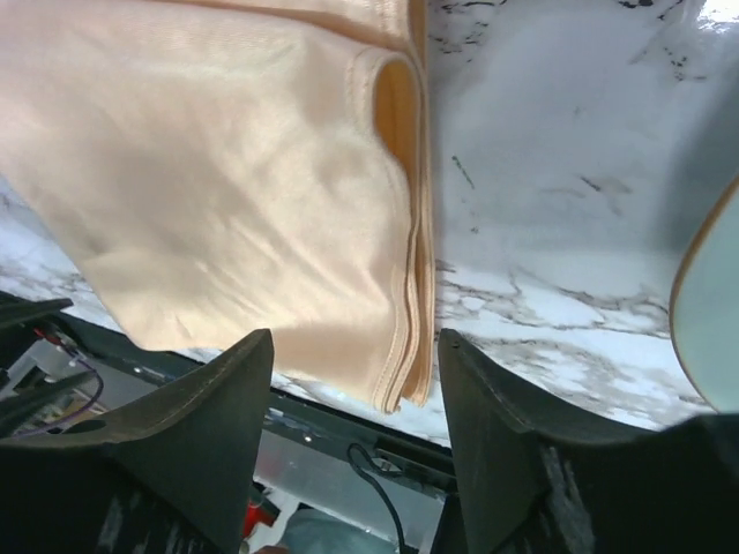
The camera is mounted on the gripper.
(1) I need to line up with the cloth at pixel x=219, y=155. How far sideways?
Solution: 5.5 centimetres left
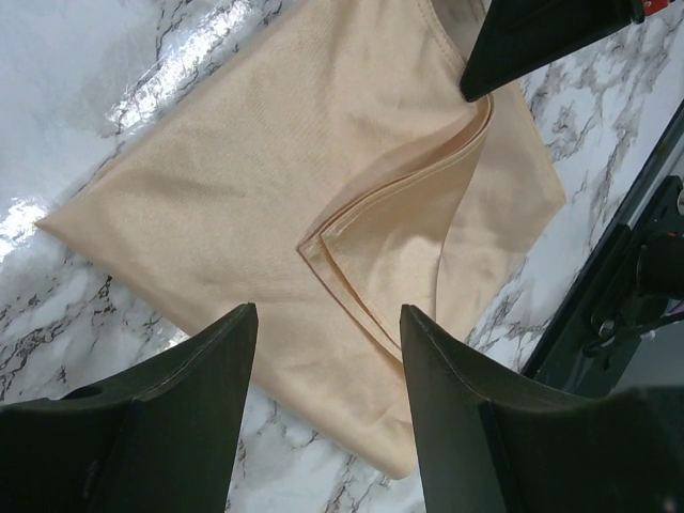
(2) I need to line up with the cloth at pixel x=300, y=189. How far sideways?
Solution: 1.7 centimetres left
